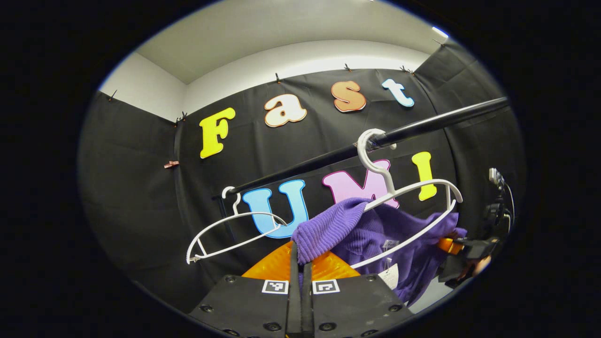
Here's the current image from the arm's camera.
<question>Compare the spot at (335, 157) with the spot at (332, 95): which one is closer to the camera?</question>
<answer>the spot at (335, 157)</answer>
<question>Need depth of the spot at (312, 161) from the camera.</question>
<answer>222 millimetres</answer>
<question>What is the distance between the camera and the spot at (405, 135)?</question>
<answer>144 millimetres</answer>
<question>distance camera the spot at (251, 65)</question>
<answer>1110 millimetres</answer>
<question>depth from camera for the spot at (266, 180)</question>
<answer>280 millimetres</answer>
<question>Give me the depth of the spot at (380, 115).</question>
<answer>723 millimetres</answer>
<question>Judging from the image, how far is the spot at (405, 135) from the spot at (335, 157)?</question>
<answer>101 millimetres</answer>
